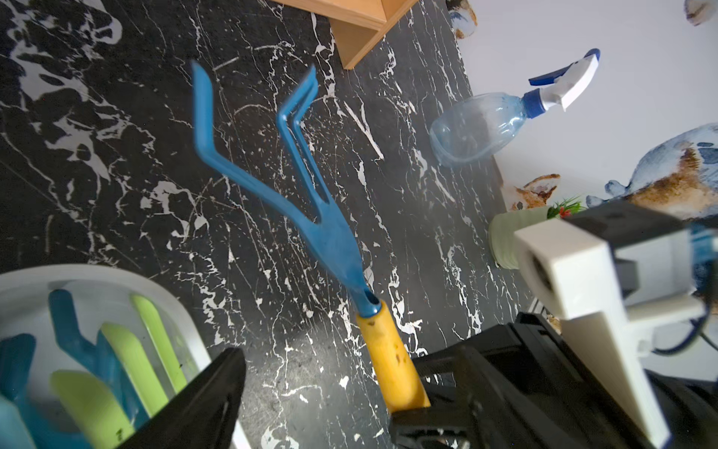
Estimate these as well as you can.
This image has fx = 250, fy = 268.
The yellow handle located at (397, 376) is approximately 20 millimetres in width.
Measured end to end, the yellow handle located at (397, 376) is approximately 56 millimetres.
